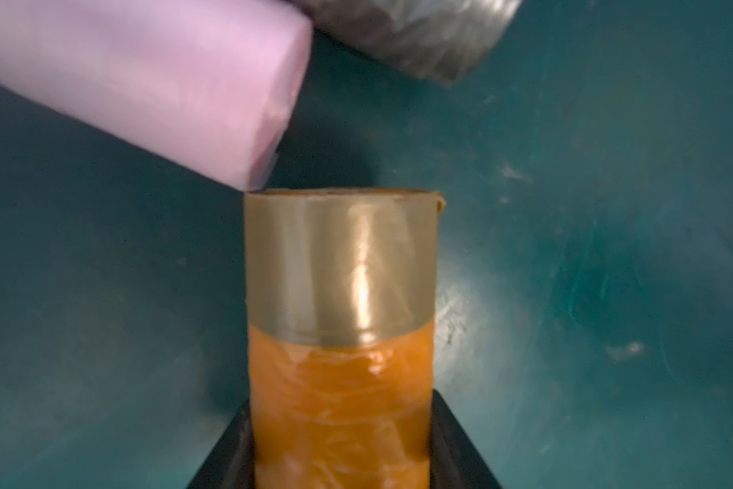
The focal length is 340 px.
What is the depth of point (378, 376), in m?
0.069
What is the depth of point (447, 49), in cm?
6.8
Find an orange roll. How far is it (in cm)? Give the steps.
Pixel: (317, 441)
Endpoints: (249, 339), (432, 339)
Apparent size = 432 - 249 = 183 px
True size: about 4.1 cm
Depth = focal length * true size / apparent size = 340 * 4.1 / 183 = 7.6 cm
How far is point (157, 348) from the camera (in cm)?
10.6
